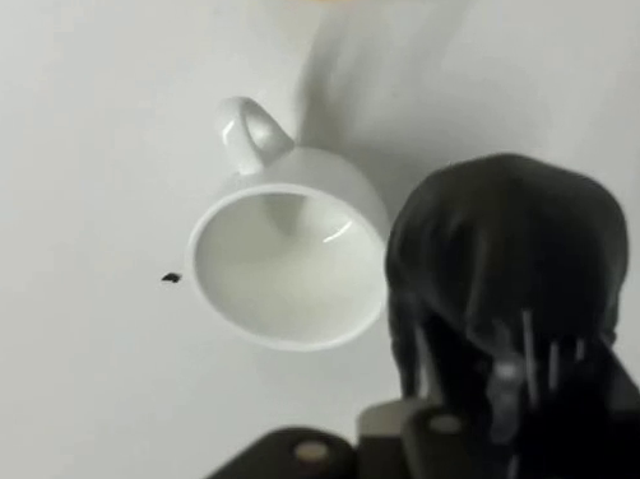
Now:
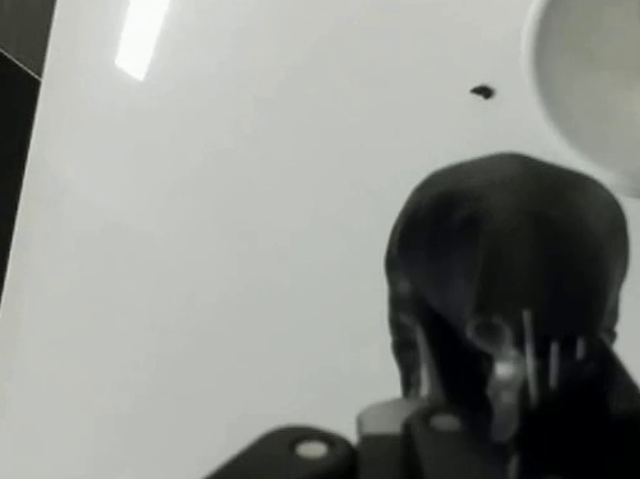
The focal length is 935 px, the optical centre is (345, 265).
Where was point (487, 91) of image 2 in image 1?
[175, 277]
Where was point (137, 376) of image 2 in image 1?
out of view
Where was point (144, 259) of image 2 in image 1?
out of view
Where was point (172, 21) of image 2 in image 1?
out of view
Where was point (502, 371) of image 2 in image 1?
moved
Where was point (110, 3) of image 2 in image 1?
out of view
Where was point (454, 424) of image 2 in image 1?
on the gripper
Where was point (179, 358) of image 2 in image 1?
out of view
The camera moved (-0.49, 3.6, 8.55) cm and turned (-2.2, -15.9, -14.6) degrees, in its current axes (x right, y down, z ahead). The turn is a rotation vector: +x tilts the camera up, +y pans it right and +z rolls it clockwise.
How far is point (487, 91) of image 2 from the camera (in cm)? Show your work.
Match in image 1: (175, 277)
Lens distortion: small
Without the rotation = (175, 277) rotated by (2.2, 15.9, 14.6) degrees = (441, 231)
Parallax in y = 231 - 91 = 140 px
Pixels from centre = 231 - 265 = -34 px
Depth = (focal length * move down - pixels from centre * move ahead) / parallax = (935 * 3.6 - (-34) * 8.55) / 140 = (3366 - (-290.7)) / 140 = 3656.7 / 140 = 26.1 cm
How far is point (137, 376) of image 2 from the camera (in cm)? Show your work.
Match in image 1: out of view, so can't triangulate
Depth ≈ 44.1 cm
